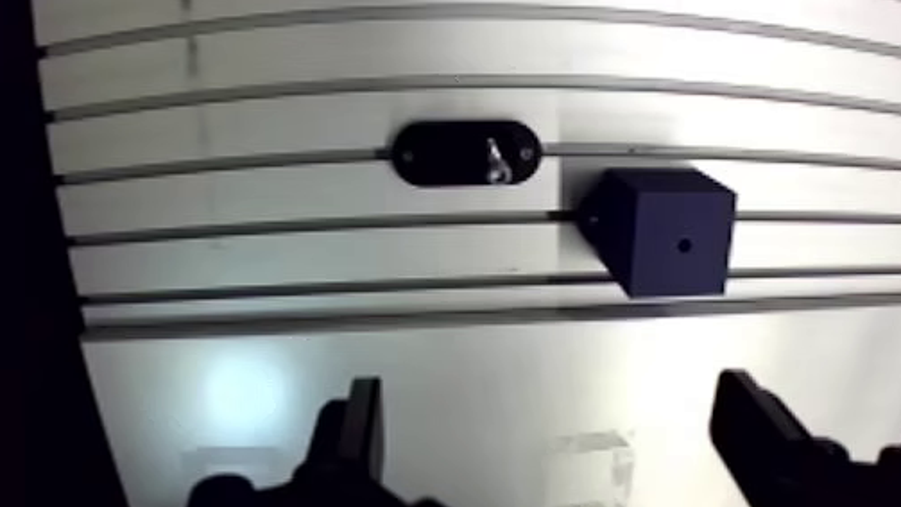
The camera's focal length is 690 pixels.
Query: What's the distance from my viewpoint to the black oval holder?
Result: 456 mm.
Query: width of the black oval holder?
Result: 45 mm.
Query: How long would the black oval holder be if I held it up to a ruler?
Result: 109 mm.
